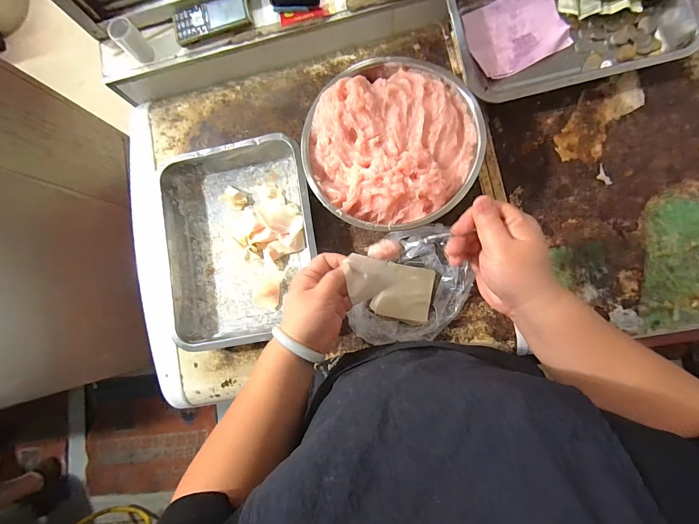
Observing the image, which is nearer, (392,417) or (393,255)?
(392,417)

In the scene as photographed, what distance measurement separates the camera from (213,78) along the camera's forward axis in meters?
0.570

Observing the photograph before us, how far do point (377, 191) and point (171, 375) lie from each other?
0.452m

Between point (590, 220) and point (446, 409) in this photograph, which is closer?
point (446, 409)

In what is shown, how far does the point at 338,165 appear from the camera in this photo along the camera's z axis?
434 mm

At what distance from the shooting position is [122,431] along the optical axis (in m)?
1.528

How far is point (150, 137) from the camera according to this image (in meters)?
0.575

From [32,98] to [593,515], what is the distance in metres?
1.681

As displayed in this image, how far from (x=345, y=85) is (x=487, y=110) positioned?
0.227m

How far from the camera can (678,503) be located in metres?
0.163

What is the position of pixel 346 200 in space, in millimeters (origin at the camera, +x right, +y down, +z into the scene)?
(-4, -84, 433)

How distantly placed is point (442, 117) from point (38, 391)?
1.350 meters

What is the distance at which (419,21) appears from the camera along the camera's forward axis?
529 millimetres

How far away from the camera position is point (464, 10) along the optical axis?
50.8 centimetres

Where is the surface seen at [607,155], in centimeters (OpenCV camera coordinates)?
(37.8, -15.6, 46.6)

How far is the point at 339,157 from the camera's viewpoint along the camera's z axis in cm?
43.0

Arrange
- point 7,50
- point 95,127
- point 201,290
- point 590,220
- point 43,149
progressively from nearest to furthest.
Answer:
point 590,220 → point 201,290 → point 43,149 → point 95,127 → point 7,50

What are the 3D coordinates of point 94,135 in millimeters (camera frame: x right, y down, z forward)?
(-1064, -529, 1327)

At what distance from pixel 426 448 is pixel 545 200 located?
408mm

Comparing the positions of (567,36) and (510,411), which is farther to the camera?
(567,36)

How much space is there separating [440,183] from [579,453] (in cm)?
30.5

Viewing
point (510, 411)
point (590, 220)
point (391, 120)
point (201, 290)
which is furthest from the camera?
point (201, 290)

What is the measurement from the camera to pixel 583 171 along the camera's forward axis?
0.470 m
